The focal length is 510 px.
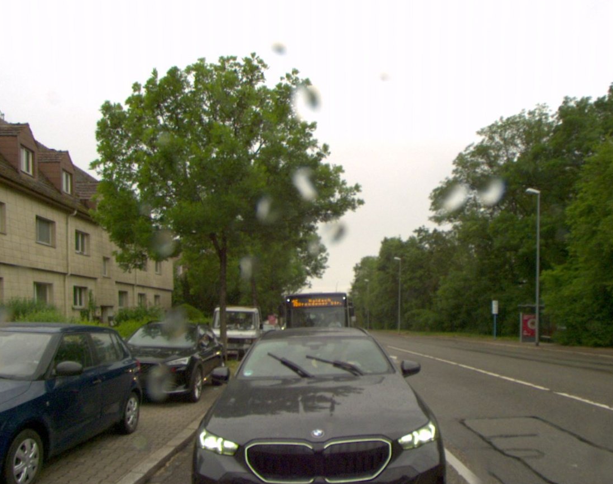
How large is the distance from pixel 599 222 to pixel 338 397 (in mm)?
32215

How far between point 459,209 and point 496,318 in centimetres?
1164

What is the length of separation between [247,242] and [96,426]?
13080mm

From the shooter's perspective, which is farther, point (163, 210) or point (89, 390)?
point (163, 210)

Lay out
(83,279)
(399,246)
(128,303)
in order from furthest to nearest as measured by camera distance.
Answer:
(399,246) → (128,303) → (83,279)

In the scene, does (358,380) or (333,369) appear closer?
(358,380)

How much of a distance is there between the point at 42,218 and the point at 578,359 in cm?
2335

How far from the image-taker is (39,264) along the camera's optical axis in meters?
20.7

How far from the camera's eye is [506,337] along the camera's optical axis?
43966 mm

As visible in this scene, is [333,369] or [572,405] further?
[572,405]

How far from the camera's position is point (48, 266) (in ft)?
70.3

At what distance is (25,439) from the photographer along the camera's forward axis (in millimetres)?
4160

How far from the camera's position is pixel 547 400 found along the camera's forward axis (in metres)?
9.41

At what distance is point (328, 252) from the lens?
4091 centimetres

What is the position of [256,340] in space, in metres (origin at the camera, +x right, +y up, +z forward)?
(-1.88, -3.79, 19.02)

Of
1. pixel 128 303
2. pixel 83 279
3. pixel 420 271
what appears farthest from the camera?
pixel 420 271

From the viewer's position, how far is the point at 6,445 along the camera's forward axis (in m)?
3.92

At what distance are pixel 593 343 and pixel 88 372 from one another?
31.0 metres

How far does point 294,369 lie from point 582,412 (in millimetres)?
5178

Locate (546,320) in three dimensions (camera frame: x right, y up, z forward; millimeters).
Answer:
(19693, -6533, 40408)

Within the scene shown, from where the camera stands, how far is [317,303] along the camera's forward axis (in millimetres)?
20060

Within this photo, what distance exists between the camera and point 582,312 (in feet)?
99.0

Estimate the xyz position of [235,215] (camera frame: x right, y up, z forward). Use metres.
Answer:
(-1.77, 0.59, 13.13)
